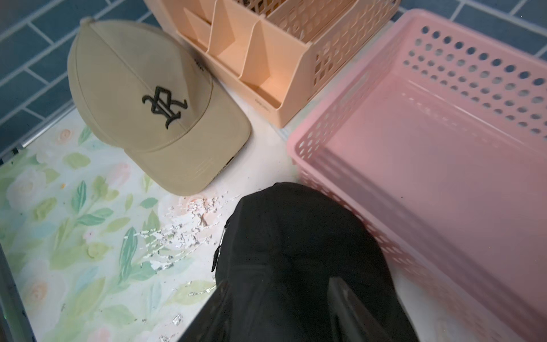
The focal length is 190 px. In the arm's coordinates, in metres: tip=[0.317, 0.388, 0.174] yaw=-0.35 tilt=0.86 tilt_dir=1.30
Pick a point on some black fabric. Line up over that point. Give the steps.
Black fabric: at (295, 240)
Going straight down, the gripper lands at: (288, 272)
Error right in the picture ≈ 0.010 m
Error up in the picture ≈ 0.026 m
Picture right, in the arm's axes = (cos(yaw), sin(yaw)) = (cos(-0.35), sin(-0.35)) = (0.939, -0.343)
Picture up, in the arm's axes = (-sin(yaw), cos(yaw)) = (0.343, 0.939)
Move = error right · picture right + error up · picture up = 0.010 · (0.939, -0.343) + 0.026 · (0.343, 0.939) = (0.018, 0.021) m
Goal = tip + move = (0.317, 0.388) + (0.018, 0.021) = (0.335, 0.409) m
Distance to move = √(0.018² + 0.021²) = 0.028 m
Lined up to begin with (within 0.02 m)? 0.028 ≥ 0.02, so no
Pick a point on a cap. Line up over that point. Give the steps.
Cap: at (152, 105)
Going straight down, the gripper lands at: (288, 272)
Error right in the picture ≈ -0.168 m
Error up in the picture ≈ 0.183 m
Picture right, in the arm's axes = (cos(yaw), sin(yaw)) = (cos(-0.35), sin(-0.35)) = (0.939, -0.343)
Picture up, in the arm's axes = (-sin(yaw), cos(yaw)) = (0.343, 0.939)
Move = error right · picture right + error up · picture up = -0.168 · (0.939, -0.343) + 0.183 · (0.343, 0.939) = (-0.095, 0.229) m
Goal = tip + move = (0.317, 0.388) + (-0.095, 0.229) = (0.222, 0.617) m
Distance to move = √((-0.095)² + 0.229²) = 0.248 m
Lined up to begin with (within 0.02 m)? 0.248 ≥ 0.02, so no
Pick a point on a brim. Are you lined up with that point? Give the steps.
Brim: at (183, 166)
Going straight down, the gripper lands at: (288, 272)
Error right in the picture ≈ -0.148 m
Error up in the picture ≈ 0.129 m
Picture right, in the arm's axes = (cos(yaw), sin(yaw)) = (cos(-0.35), sin(-0.35)) = (0.939, -0.343)
Picture up, in the arm's axes = (-sin(yaw), cos(yaw)) = (0.343, 0.939)
Move = error right · picture right + error up · picture up = -0.148 · (0.939, -0.343) + 0.129 · (0.343, 0.939) = (-0.095, 0.172) m
Goal = tip + move = (0.317, 0.388) + (-0.095, 0.172) = (0.222, 0.560) m
Distance to move = √((-0.095)² + 0.172²) = 0.196 m
Lined up (within 0.02 m)? 0.196 ≥ 0.02, so no
